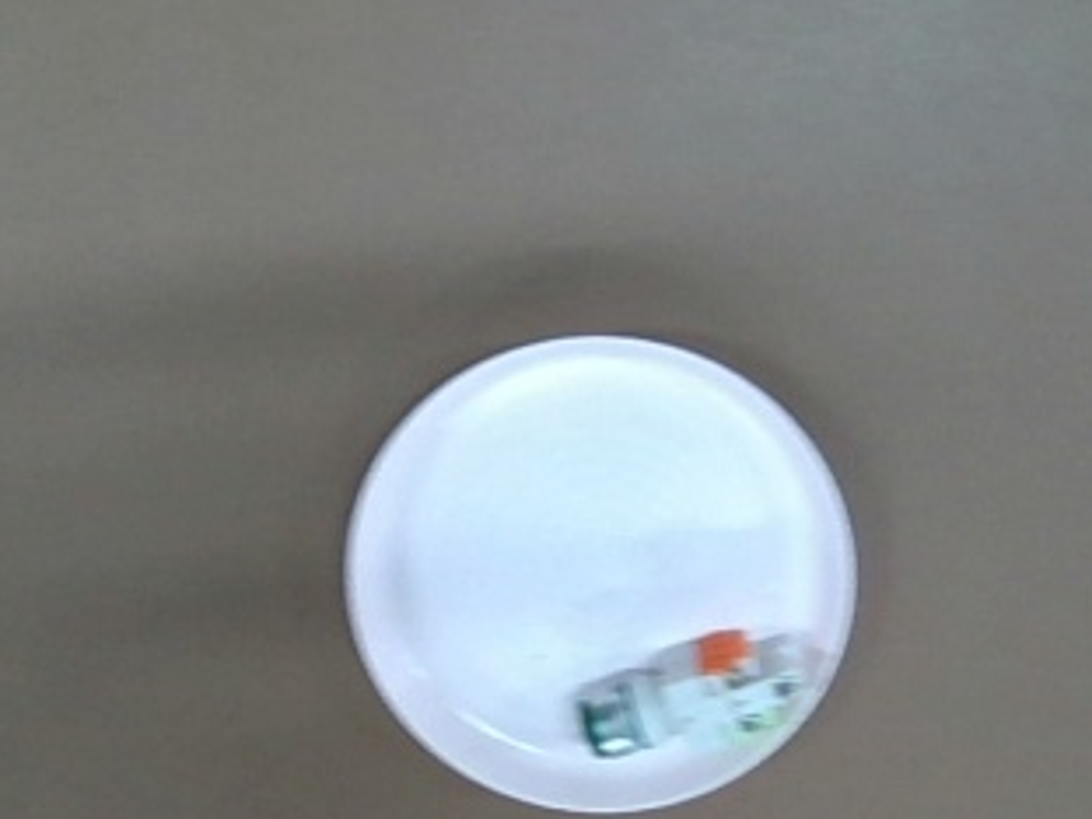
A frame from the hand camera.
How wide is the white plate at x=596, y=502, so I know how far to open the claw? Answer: 18.7 cm wide.
